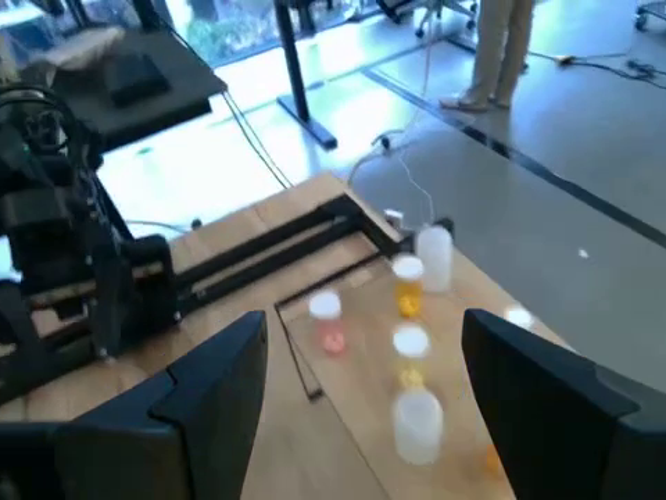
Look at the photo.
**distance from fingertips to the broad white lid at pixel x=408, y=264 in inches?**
It measures 11in.

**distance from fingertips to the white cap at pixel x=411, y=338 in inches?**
It measures 9in.

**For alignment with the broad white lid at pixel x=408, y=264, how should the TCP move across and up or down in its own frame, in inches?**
Shift 2in right and 4in down.

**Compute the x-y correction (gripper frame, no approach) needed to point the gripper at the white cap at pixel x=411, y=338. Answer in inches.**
Move the gripper 2in right and 5in down.

